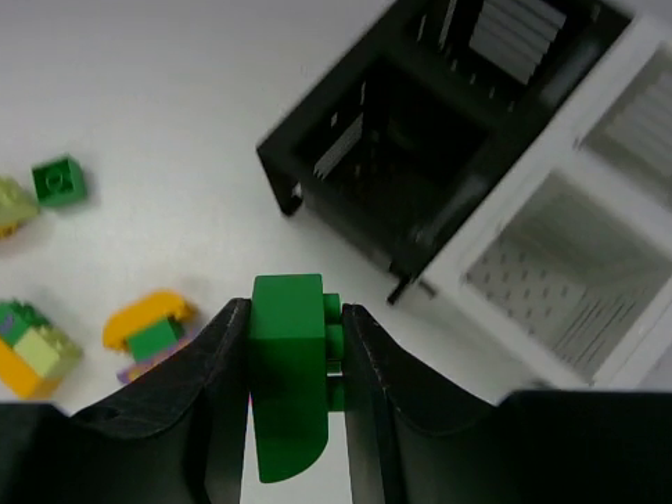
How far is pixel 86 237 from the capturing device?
0.408 m

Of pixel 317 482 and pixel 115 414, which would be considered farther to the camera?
pixel 317 482

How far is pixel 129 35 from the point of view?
1.460 feet

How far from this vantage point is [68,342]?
0.380 m

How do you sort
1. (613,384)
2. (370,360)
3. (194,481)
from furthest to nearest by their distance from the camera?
(613,384)
(370,360)
(194,481)

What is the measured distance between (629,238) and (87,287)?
35.5 cm

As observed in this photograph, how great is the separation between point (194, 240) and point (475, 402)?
1.150ft

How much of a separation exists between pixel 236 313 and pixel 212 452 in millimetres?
52

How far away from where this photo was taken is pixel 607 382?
256mm

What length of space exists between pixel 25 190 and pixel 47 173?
3.3 centimetres

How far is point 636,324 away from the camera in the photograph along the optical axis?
0.262m

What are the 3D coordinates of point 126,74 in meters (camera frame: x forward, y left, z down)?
(0.437, 0.174, -0.148)

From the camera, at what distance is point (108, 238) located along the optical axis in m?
0.407

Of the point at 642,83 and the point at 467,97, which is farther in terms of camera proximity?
the point at 642,83

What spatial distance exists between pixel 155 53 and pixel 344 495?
370 mm

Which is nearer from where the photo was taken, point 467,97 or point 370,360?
point 370,360

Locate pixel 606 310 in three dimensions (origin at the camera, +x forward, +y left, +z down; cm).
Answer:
(31.3, -14.9, 3.2)

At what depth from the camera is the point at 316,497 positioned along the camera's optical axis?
14.48 inches

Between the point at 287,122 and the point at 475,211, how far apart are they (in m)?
0.107

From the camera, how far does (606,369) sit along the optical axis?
25.8 cm

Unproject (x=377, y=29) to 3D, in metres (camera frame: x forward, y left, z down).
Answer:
(0.296, -0.022, -0.121)

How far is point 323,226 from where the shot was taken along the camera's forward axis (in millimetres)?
407

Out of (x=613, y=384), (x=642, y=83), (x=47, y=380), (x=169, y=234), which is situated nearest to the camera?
(x=613, y=384)
